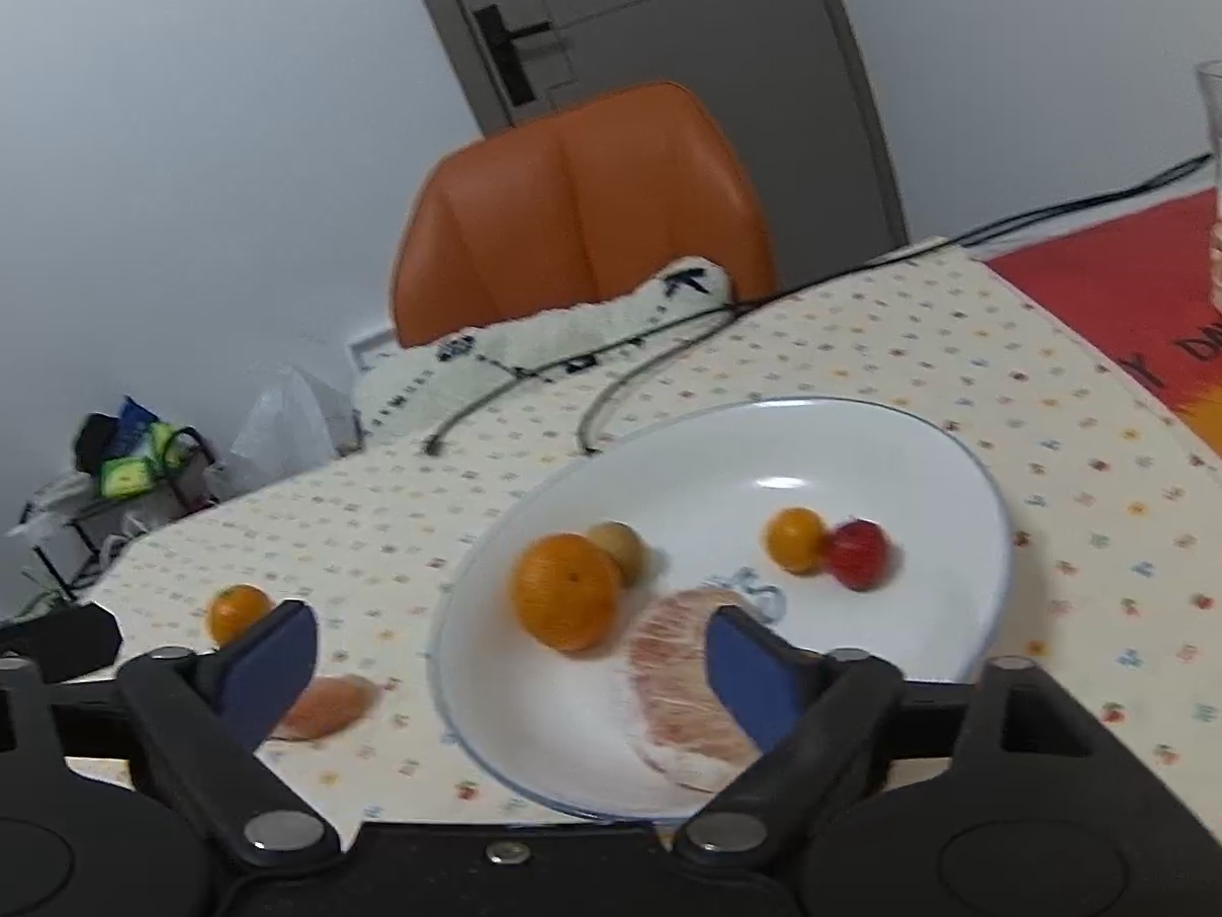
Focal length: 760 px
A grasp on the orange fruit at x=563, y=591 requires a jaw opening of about 45 millimeters.
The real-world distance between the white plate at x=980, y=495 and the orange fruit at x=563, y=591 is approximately 149 millimeters.
